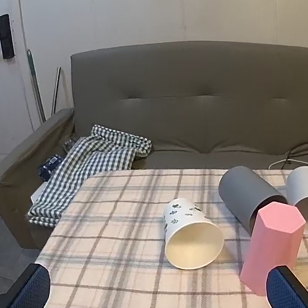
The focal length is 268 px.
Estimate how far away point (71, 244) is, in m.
0.380
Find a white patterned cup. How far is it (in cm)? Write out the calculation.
Position in the image: (191, 238)
Edges: (166, 257), (205, 217)
Span in pixels = √((205 − 166)² + (257 − 217)²) = 56 px
Actual span ≈ 6.9 cm
Depth = focal length × actual span / span in pixels = 268 × 6.9 / 56 = 33.0 cm
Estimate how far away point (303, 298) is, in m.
0.078
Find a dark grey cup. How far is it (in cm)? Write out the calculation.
Position in the image: (243, 195)
Edges: (229, 210), (265, 179)
Span in pixels = √((265 − 229)² + (210 − 179)²) = 48 px
Actual span ≈ 6.9 cm
Depth = focal length × actual span / span in pixels = 268 × 6.9 / 48 = 38.5 cm
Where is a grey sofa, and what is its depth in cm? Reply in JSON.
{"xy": [202, 110], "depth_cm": 102.4}
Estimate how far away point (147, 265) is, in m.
0.339
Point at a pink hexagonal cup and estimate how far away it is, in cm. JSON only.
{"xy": [274, 246], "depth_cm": 24.7}
